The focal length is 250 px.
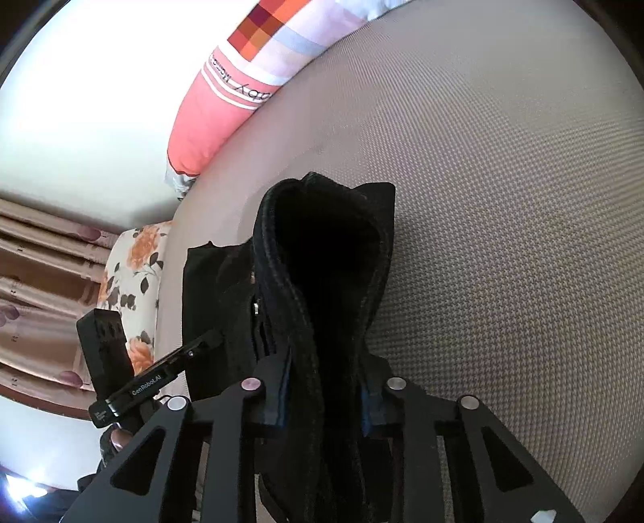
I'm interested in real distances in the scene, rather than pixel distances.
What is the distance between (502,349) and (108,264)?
3.741ft

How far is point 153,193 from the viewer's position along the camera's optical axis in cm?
75.9

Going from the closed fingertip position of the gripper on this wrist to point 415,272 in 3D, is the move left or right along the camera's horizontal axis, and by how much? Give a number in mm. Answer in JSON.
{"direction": "right", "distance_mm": 53}

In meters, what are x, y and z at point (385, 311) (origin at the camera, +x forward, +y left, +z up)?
(0.144, -0.039, -0.023)

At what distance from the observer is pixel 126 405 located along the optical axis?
0.469 ft

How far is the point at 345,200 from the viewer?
0.10m

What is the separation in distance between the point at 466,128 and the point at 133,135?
79.5 cm

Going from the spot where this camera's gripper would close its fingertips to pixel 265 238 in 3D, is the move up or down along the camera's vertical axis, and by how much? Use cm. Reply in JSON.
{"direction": "up", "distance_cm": 4.9}

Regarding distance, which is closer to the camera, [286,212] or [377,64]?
[286,212]

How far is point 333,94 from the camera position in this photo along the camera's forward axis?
0.780 ft

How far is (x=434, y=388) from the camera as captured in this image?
111 mm

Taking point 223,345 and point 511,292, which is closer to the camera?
point 511,292

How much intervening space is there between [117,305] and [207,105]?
0.71 metres

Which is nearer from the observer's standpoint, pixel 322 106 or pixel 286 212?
pixel 286 212

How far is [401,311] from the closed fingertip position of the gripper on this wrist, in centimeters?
4.8

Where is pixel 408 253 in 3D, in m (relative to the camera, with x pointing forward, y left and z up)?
(0.141, -0.052, 0.012)

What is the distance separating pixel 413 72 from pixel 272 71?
26.6cm

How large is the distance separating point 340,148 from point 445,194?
11.4cm

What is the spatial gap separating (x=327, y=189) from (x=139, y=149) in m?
0.79

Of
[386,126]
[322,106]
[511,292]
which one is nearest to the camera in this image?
[511,292]

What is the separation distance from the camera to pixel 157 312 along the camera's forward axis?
0.65m

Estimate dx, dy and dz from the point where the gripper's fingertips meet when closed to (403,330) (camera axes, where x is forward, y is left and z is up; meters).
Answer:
(0.004, -0.046, 0.004)

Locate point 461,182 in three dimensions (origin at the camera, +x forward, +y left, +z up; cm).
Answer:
(12.3, -8.4, 5.4)

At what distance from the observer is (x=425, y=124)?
0.481ft

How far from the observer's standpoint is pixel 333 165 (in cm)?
20.7

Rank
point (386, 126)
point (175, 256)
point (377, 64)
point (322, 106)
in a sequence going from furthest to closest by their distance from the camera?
point (175, 256) > point (322, 106) > point (377, 64) > point (386, 126)

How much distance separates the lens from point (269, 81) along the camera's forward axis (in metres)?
0.33
